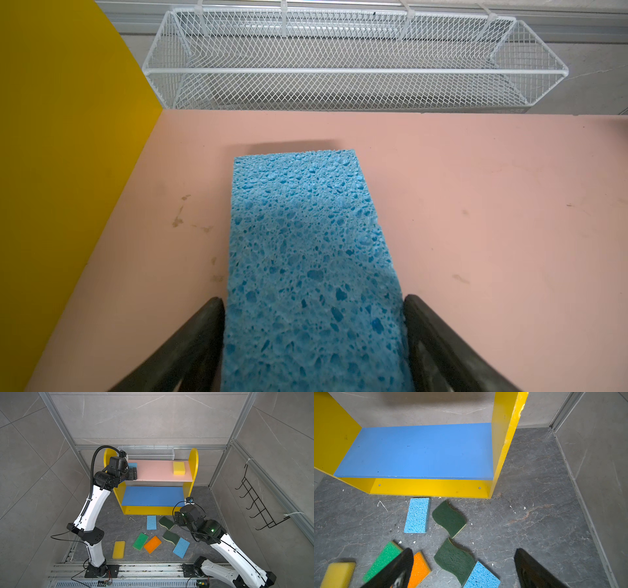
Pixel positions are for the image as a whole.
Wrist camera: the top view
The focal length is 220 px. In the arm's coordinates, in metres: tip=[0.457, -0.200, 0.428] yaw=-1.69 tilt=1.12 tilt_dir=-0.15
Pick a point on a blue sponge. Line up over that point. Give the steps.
Blue sponge: at (303, 220)
Where the gripper would land: (311, 312)
Gap right in the picture ≈ -0.005 m
Gap up in the picture ≈ 0.034 m
Picture right, in the arm's axes = (cos(yaw), sin(yaw)) = (cos(-1.69), sin(-1.69)) = (-0.119, -0.993)
Picture up, in the arm's axes = (-sin(yaw), cos(yaw)) = (0.993, -0.119)
Move = gap right · picture right + gap up · picture up = -0.005 · (-0.119, -0.993) + 0.034 · (0.993, -0.119) = (0.034, 0.001) m
Target = tip + move = (0.457, -0.200) + (0.034, 0.001) = (0.491, -0.199) m
Distance to move = √(0.034² + 0.001²) = 0.034 m
Lined up to begin with (within 0.02 m)? 0.034 ≥ 0.02, so no
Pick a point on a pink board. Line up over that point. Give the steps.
Pink board: at (476, 203)
Where the gripper would land: (311, 312)
Gap right in the picture ≈ 0.106 m
Gap up in the picture ≈ 0.059 m
Picture right, in the arm's axes = (cos(yaw), sin(yaw)) = (cos(-1.69), sin(-1.69)) = (-0.119, -0.993)
Picture up, in the arm's axes = (-sin(yaw), cos(yaw)) = (0.993, -0.119)
Move = gap right · picture right + gap up · picture up = 0.106 · (-0.119, -0.993) + 0.059 · (0.993, -0.119) = (0.046, -0.112) m
Target = tip + move = (0.457, -0.200) + (0.046, -0.112) = (0.503, -0.312) m
Distance to move = √(0.046² + (-0.112)²) = 0.121 m
Lined up to begin with (within 0.02 m)? 0.121 ≥ 0.02, so no
